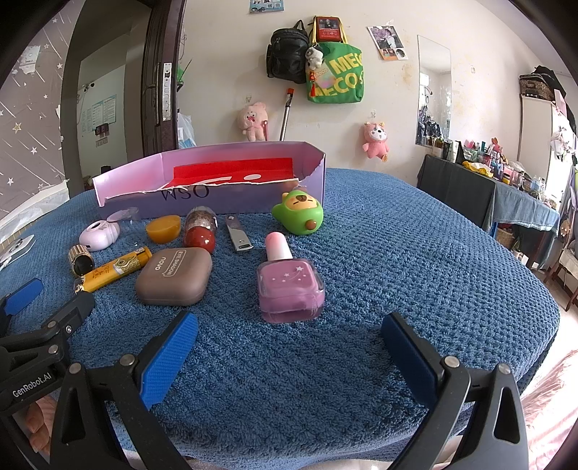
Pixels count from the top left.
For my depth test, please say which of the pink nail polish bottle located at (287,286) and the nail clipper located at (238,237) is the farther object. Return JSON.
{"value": "nail clipper"}
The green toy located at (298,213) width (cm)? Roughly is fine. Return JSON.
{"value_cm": 4}
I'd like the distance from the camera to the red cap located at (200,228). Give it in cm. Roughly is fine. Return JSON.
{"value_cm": 17}
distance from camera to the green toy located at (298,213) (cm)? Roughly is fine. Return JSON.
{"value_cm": 19}
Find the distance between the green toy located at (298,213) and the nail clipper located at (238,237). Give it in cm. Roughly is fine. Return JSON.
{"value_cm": 5}
